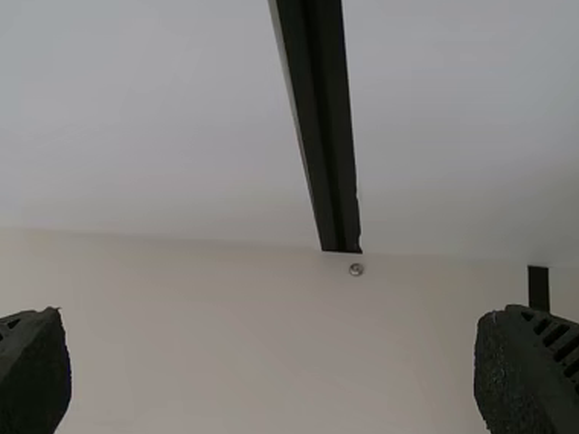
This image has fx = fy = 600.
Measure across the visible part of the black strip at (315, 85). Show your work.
Physical size ≈ 3.9 cm
Edge pixels: (290, 88), (348, 83)
Size in the image = sqrt((348 - 290)^2 + (88 - 83)^2) = 58 px
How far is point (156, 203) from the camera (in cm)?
56.2
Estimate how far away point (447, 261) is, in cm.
56.9
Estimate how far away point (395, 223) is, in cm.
52.9
